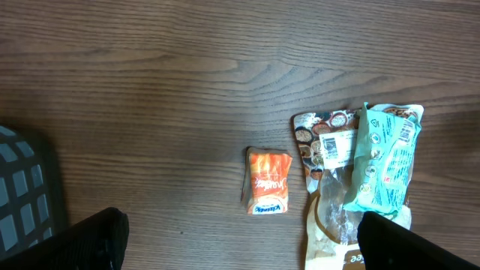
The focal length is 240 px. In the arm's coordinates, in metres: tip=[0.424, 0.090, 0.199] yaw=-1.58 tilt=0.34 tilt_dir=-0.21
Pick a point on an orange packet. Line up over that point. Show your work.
Orange packet: pixel (268, 161)
Where the gripper would land: (228, 143)
Gap right in the image ≈ 0.044 m
Gap up in the image ≈ -0.018 m
Image right, in the arm's axes = (cos(yaw), sin(yaw)) = (cos(-1.58), sin(-1.58)) = (-0.009, -1.000)
Image up, in the arm's axes = (-sin(yaw), cos(yaw)) = (1.000, -0.009)
Move = gap right * image right + gap up * image up = 0.044 * (-0.009, -1.000) + (-0.018) * (1.000, -0.009) = (-0.018, -0.044) m
Target = tip + move = (0.424, 0.090) + (-0.018, -0.044) = (0.406, 0.046) m
Length of the move = sqrt((-0.018)^2 + (-0.044)^2) = 0.048 m
Lined up to begin with (within 0.02 m)? 0.048 >= 0.02, so no
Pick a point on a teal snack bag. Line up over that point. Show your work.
Teal snack bag: pixel (388, 127)
Where the gripper would land: (228, 143)
Gap right in the image ≈ 0.173 m
Gap up in the image ≈ 0.024 m
Image right, in the arm's axes = (cos(yaw), sin(yaw)) = (cos(-1.58), sin(-1.58)) = (-0.009, -1.000)
Image up, in the arm's axes = (-sin(yaw), cos(yaw)) = (1.000, -0.009)
Move = gap right * image right + gap up * image up = 0.173 * (-0.009, -1.000) + 0.024 * (1.000, -0.009) = (0.022, -0.173) m
Target = tip + move = (0.424, 0.090) + (0.022, -0.173) = (0.446, -0.083) m
Length of the move = sqrt(0.022^2 + (-0.173)^2) = 0.174 m
Lined up to begin with (within 0.02 m)? 0.174 >= 0.02, so no
